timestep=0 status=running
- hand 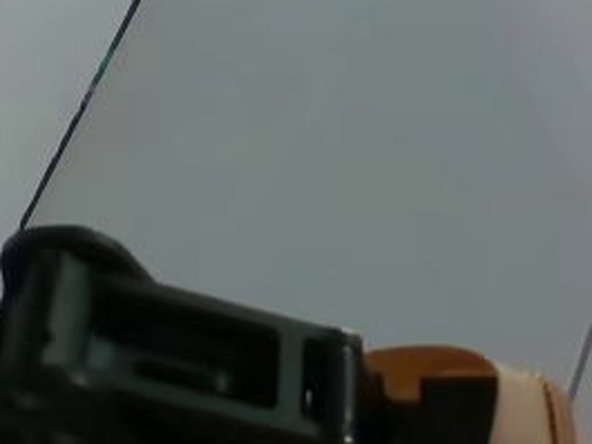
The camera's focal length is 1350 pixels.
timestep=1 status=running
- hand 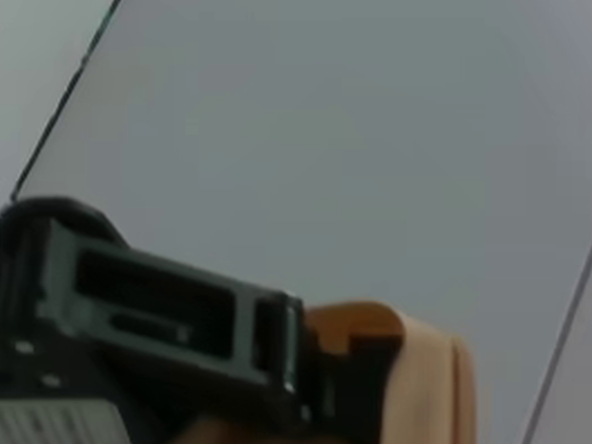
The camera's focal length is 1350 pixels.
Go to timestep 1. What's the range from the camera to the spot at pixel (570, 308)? About 25 inches
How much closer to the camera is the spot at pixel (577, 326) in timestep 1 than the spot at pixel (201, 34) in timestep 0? 11 inches
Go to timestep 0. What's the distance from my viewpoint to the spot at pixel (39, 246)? About 7 inches
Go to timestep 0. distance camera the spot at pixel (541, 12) About 29 inches
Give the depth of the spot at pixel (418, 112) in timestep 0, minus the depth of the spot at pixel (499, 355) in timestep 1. 4 inches
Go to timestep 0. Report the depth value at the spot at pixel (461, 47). About 29 inches
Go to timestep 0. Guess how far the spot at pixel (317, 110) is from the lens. About 31 inches
